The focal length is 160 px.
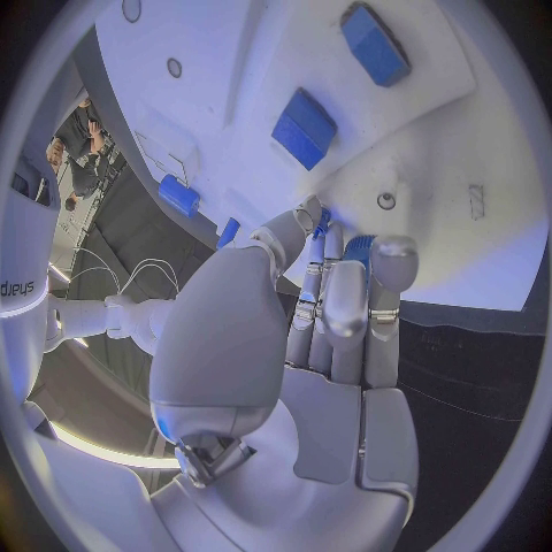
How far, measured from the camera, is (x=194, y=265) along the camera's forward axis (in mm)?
1196

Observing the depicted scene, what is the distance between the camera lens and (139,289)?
3.346 feet

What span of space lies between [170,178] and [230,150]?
0.16 m

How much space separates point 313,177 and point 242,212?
0.372 feet

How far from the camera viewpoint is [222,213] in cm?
21.9

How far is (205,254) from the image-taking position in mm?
1196

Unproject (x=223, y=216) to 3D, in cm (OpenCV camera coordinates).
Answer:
(-8.5, -7.5, 22.5)

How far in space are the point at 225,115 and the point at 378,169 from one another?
9.2 centimetres

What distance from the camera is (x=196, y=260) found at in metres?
1.21

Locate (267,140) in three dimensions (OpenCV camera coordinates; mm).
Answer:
(-7, -67, 82)

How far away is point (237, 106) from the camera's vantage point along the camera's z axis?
7.0 centimetres

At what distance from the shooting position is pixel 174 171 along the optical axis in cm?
14.4

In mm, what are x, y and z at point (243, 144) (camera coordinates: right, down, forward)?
(-25, -75, 94)

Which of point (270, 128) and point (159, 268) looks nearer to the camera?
point (270, 128)

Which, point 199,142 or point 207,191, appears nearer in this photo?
point 199,142

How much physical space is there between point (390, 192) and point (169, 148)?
0.18 metres

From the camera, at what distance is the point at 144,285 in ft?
3.50

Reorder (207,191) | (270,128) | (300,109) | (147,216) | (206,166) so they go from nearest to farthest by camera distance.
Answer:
1. (300,109)
2. (270,128)
3. (206,166)
4. (207,191)
5. (147,216)

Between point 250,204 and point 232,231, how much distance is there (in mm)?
49

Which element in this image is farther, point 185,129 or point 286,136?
point 185,129

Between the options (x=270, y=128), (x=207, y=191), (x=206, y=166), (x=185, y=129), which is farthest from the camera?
(x=207, y=191)

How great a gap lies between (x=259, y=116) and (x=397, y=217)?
0.302 ft

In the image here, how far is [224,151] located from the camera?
0.11 m
